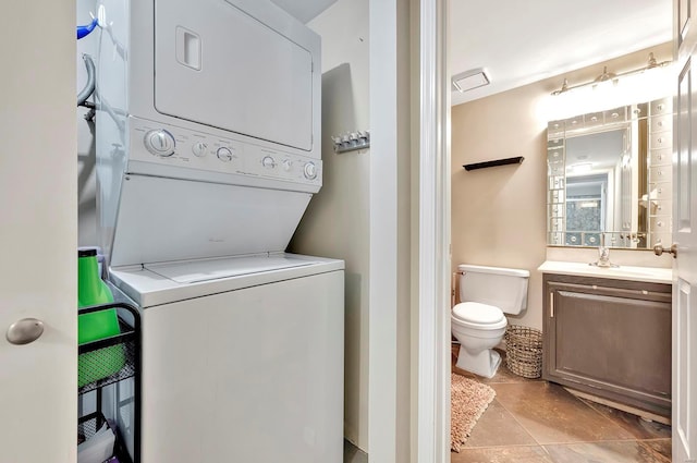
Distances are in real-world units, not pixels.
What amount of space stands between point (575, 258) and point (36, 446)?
9.80ft

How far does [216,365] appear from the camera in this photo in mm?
806

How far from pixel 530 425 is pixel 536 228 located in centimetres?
152

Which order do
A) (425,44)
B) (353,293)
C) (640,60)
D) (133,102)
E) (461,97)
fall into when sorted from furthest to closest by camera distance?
(461,97)
(640,60)
(353,293)
(425,44)
(133,102)

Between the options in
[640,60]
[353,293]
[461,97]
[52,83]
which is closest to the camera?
[52,83]

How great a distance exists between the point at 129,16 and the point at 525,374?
9.68 feet

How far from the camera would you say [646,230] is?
2016 millimetres

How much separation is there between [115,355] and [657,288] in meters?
2.56

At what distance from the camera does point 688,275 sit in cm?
102

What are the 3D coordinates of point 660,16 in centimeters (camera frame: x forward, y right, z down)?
(171, 187, -129)

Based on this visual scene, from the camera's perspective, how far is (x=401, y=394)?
108cm

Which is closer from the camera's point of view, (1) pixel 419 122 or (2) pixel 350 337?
(1) pixel 419 122

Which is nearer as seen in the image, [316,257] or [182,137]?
[182,137]

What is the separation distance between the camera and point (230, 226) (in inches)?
45.8

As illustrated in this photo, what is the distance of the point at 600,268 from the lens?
2.05 meters

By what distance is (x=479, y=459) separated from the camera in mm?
1455

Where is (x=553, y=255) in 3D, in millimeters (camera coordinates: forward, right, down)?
(2387, 1711, 200)

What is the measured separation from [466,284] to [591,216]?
3.66 ft

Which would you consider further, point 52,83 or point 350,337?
point 350,337

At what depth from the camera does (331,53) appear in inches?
57.1

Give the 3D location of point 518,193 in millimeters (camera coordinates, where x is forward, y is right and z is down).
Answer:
(2574, 1532, -343)

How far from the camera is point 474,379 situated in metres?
2.18

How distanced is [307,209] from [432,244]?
0.78m
